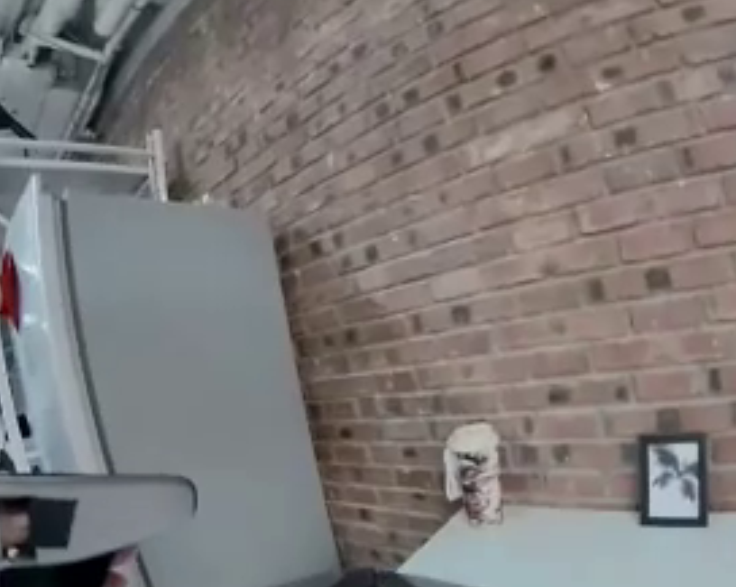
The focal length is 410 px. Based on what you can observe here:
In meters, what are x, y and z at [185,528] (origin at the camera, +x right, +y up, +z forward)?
(-0.355, -0.434, 0.662)

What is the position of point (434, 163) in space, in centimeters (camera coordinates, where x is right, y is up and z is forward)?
(12.9, 25.9, 81.8)

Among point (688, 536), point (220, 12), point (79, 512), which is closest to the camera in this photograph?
point (79, 512)

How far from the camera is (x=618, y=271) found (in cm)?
61.6

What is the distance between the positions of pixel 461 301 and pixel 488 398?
19.6 centimetres

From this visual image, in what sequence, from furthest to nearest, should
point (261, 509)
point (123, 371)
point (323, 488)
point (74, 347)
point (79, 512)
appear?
point (323, 488), point (261, 509), point (123, 371), point (74, 347), point (79, 512)

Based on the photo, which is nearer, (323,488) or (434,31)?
(434,31)

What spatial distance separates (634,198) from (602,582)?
0.579m

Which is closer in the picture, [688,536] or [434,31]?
[688,536]

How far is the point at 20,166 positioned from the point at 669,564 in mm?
1742

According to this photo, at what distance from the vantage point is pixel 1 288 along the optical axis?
69.0cm

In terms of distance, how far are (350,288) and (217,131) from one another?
73.3 cm

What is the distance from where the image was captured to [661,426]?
565mm

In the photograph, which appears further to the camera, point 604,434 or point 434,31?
point 434,31

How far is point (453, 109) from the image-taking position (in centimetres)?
78.7

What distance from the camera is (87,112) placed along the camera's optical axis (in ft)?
5.821

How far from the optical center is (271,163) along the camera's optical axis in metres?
1.111

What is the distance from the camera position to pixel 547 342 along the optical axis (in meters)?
0.688

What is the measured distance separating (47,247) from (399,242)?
2.143ft

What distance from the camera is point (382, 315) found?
904 millimetres

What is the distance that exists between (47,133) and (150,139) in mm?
978

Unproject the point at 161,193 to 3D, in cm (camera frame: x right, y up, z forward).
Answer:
(-69.9, 35.9, 135.0)

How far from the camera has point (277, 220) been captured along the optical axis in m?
1.103
